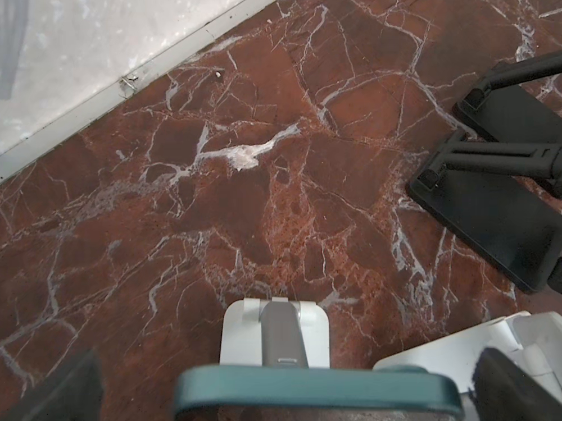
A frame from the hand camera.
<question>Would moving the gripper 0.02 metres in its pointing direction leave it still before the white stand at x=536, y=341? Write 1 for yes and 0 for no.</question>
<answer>1</answer>
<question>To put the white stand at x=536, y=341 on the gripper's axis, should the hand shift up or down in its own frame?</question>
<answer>down</answer>
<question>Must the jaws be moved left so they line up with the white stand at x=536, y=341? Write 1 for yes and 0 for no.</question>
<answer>0</answer>
